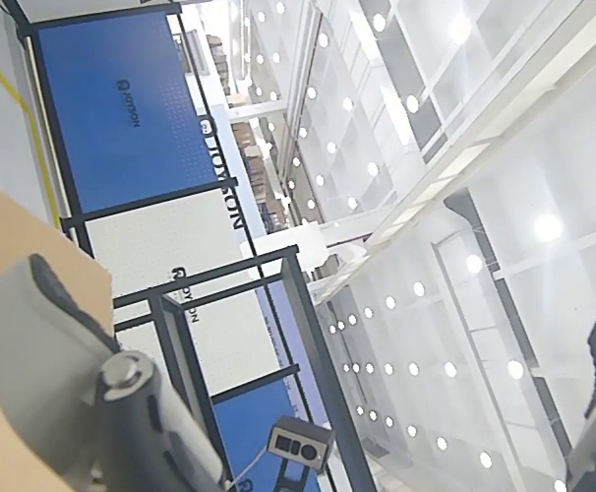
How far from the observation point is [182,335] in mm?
1433

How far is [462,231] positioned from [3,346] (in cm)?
681.9

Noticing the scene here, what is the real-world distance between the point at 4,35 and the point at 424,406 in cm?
696.6

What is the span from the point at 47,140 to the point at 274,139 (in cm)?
430.7

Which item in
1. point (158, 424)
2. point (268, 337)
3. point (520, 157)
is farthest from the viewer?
point (520, 157)

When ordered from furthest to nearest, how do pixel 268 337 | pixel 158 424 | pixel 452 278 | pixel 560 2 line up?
pixel 452 278 → pixel 560 2 → pixel 268 337 → pixel 158 424

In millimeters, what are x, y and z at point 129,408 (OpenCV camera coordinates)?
(-26, 26, 80)

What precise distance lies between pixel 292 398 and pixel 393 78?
14.732 feet

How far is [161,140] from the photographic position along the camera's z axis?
3.436 metres

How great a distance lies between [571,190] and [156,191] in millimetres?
4275

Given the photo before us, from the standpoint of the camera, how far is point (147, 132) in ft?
11.268

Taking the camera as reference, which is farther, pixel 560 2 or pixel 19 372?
pixel 560 2

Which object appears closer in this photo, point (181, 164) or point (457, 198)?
point (181, 164)

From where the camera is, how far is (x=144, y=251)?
10.727ft

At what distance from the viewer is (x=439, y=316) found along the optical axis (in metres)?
7.024

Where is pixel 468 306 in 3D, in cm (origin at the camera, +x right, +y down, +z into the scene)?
(244.3, 88.1, 652.4)

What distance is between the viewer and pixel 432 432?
731.9 cm

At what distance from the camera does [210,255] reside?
3304 mm

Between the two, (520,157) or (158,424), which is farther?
(520,157)

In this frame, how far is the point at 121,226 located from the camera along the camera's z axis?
10.815ft

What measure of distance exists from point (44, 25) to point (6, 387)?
4.103 m

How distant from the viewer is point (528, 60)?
447.7 centimetres

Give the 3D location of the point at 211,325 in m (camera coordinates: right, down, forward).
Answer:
(-0.553, 0.518, 3.243)
